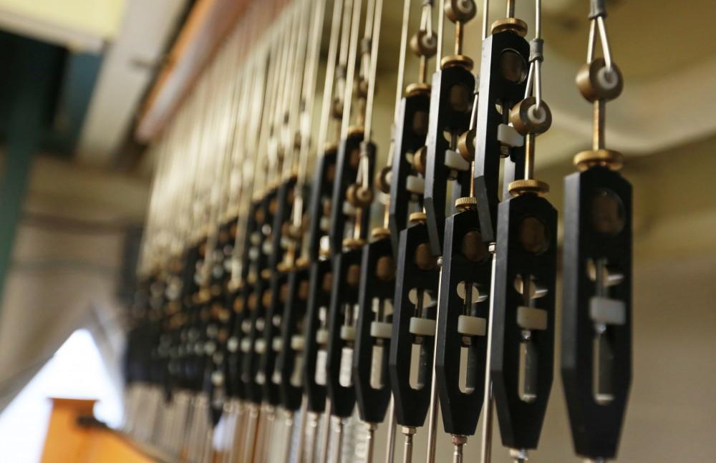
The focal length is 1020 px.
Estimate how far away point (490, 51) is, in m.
0.490
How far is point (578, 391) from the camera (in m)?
0.399
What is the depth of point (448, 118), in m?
0.529
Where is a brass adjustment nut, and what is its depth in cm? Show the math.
Location: (598, 159)
Opposite edges: (574, 159), (623, 159)
Apparent span = 623 - 574 = 49 px
Real span ≈ 2.0 cm
Distance = focal length × real span / apparent span = 1020 × 2.0 / 49 = 41.6 cm
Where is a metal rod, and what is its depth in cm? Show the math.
Location: (598, 125)
Opposite edges: (597, 149), (600, 99)
Apparent span = √((600 - 597)² + (149 - 99)²) = 50 px
Real span ≈ 2.1 cm
Distance = focal length × real span / apparent span = 1020 × 2.1 / 50 = 42.8 cm
